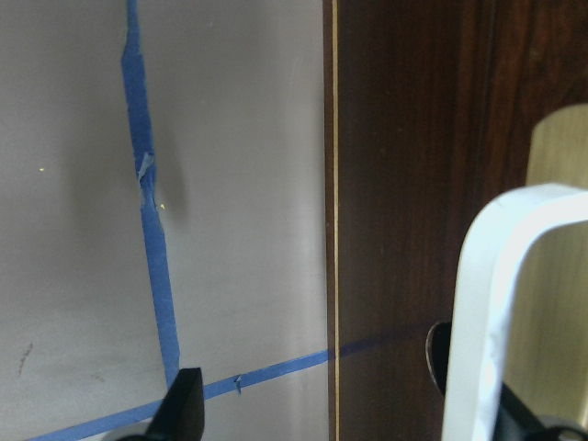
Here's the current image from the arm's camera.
1. Give the depth of the spot at <156, 424> relative to the camera. [cm]
11.1
2. What's the depth of the spot at <188, 90> in this frame (cm)?
21.2
3. I'd like the distance from the camera to the spot at <376, 187>. [cm]
20.7
4. Find the difference in distance from the camera, the spot at <270, 81> versus the spot at <525, 377>. [cm]
9.9
5. Work out how far the spot at <401, 221> is from the camera's viewpoint. [cm]
19.3
